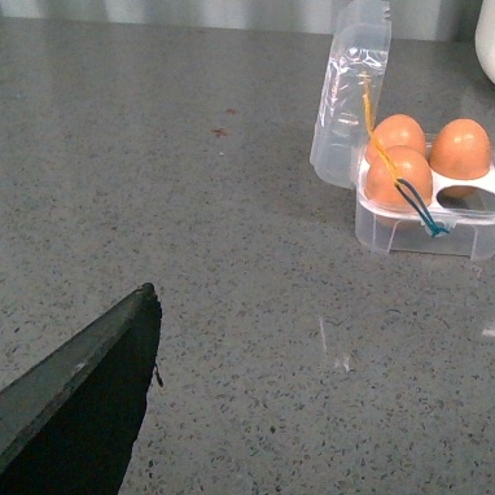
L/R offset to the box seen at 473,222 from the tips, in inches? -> right 3 inches
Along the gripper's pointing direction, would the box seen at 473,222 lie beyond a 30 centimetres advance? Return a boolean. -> false
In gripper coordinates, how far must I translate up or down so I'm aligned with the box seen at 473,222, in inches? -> down 4 inches
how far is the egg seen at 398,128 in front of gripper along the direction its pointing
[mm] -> 244 millimetres
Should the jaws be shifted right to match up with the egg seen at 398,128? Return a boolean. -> true
